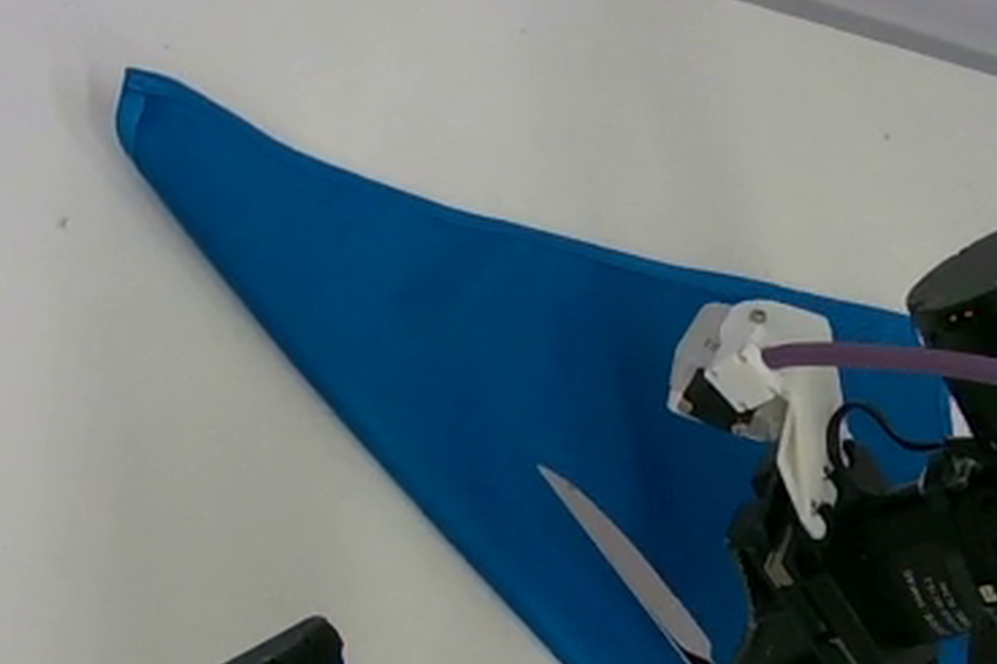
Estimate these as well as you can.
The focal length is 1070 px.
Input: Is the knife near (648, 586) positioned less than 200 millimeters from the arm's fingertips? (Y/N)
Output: N
